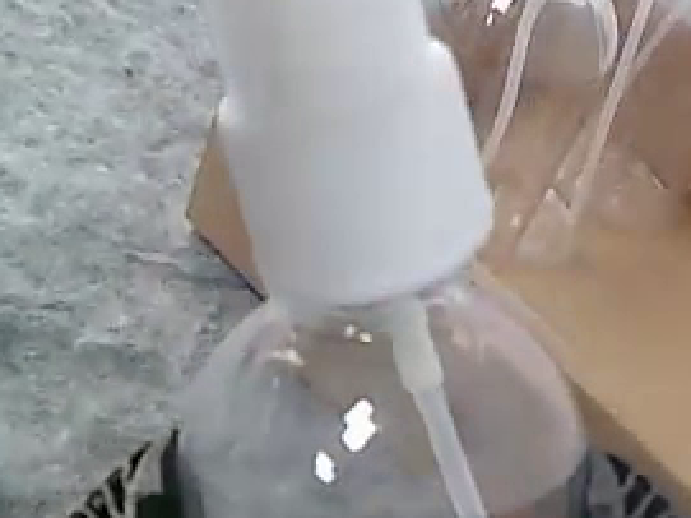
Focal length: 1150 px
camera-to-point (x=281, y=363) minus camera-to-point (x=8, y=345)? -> -13.3 cm
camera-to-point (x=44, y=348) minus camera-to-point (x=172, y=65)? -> -7.9 cm
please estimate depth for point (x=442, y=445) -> 11.6 cm
